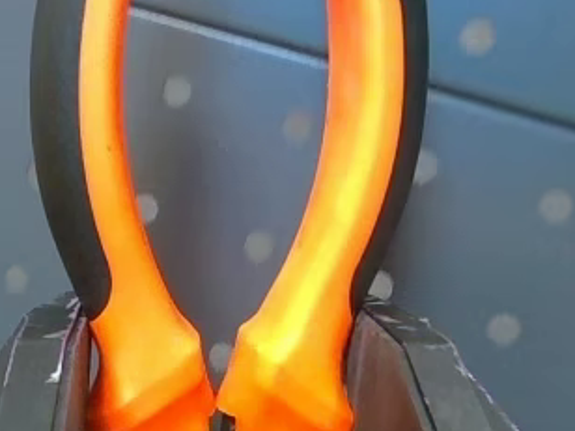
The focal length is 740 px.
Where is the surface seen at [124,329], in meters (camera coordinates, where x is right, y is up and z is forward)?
(-0.027, -0.019, 0.121)

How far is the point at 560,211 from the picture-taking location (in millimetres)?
153

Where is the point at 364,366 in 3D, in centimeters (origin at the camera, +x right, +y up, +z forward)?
(1.3, -2.6, 12.9)

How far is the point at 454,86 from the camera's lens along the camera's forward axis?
15.5 cm

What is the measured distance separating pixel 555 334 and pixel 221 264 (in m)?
0.068

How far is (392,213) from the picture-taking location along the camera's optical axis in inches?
5.15

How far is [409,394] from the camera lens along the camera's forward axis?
0.109 m

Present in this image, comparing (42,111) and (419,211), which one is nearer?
(42,111)

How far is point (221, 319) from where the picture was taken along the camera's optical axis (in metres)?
0.163

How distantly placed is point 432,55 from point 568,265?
4.9 centimetres

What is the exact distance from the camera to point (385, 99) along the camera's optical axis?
12.8 centimetres

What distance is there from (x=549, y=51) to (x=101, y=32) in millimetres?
86

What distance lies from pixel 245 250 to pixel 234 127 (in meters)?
0.026

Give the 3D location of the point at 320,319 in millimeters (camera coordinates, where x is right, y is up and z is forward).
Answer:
(5, -18, 128)

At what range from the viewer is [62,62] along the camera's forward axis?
0.113 metres

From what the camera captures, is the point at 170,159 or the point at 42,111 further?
the point at 170,159

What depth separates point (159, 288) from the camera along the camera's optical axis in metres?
0.124

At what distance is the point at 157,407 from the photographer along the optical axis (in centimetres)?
12.2

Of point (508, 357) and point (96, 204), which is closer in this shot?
point (96, 204)

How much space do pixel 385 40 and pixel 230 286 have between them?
6.3cm

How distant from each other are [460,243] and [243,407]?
0.057 meters
